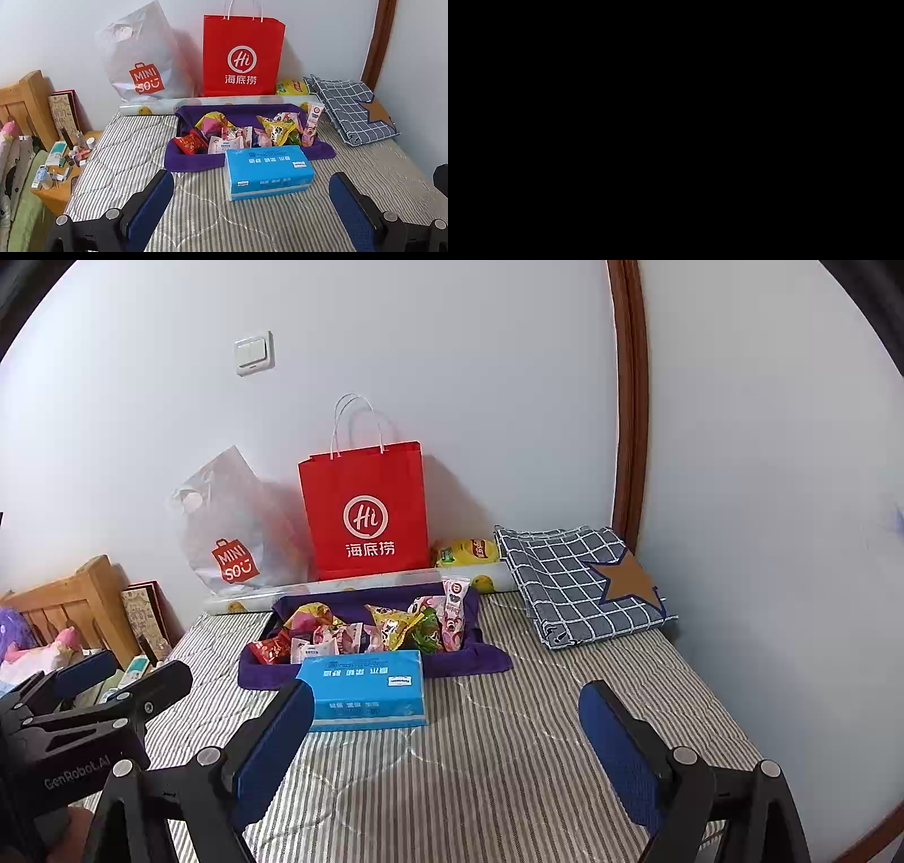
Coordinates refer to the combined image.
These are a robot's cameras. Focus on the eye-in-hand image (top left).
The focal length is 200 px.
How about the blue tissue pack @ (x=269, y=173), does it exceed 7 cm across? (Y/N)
Y.
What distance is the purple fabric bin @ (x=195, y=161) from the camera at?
38.6 cm.
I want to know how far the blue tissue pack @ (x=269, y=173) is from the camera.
34.1 cm.
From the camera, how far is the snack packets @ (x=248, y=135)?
47.1 cm.
